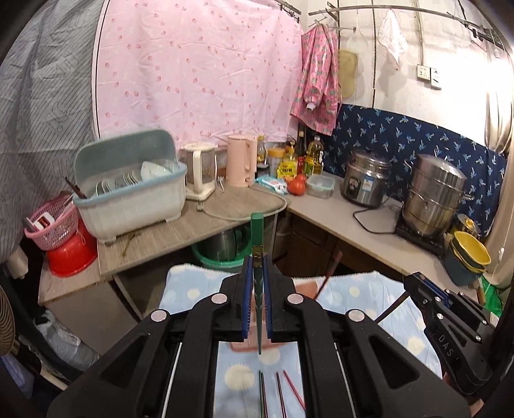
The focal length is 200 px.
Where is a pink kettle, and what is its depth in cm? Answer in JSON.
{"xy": [239, 164], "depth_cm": 91.8}
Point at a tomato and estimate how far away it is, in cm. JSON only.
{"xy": [297, 186], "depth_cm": 97.9}
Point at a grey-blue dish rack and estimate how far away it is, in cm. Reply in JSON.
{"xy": [128, 193], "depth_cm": 49.1}
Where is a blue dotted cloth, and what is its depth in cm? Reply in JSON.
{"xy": [357, 293], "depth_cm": 47.6}
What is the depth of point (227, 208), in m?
0.776
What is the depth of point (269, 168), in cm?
112.3
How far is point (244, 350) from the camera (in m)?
0.348
